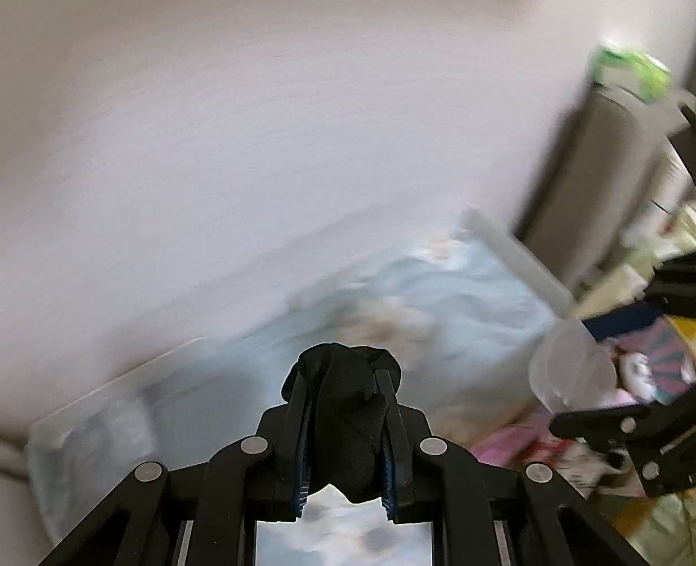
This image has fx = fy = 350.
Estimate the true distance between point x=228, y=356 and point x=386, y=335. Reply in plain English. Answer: Measured in 3D, the distance from point x=228, y=356 to point x=386, y=335 is 19.8 centimeters.
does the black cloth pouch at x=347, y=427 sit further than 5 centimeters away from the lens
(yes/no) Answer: Yes
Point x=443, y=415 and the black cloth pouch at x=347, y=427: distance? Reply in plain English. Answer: The Euclidean distance from point x=443, y=415 to the black cloth pouch at x=347, y=427 measures 31.5 centimeters.
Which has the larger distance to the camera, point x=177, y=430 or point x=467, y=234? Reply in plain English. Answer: Of point x=177, y=430 and point x=467, y=234, the more remote from the camera is point x=467, y=234.
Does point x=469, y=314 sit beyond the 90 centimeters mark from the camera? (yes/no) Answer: No
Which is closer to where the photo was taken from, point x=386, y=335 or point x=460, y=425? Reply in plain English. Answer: Comparing how far point x=386, y=335 and point x=460, y=425 are from the camera, the nearer is point x=460, y=425.
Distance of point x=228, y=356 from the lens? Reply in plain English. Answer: The distance between the lens and point x=228, y=356 is 40.3 centimeters.
